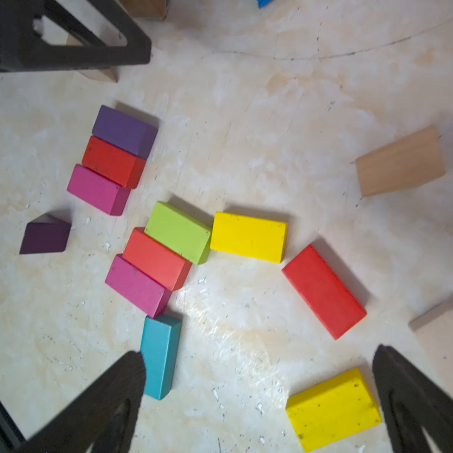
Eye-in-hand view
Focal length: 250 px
Prompt: How wide is the teal wooden rectangular block at <159, 355> where the fingers would close on it, in cm?
Response: ~3.2 centimeters

Prompt: For this photo, is the red wooden rectangular block at <324, 292> or the teal wooden rectangular block at <159, 355> closer to the camera?
Response: the red wooden rectangular block

Prompt: Find the distance between the yellow wooden rectangular block at <334, 408> and the camera. Measure in cm.
Response: ~18.2 centimeters

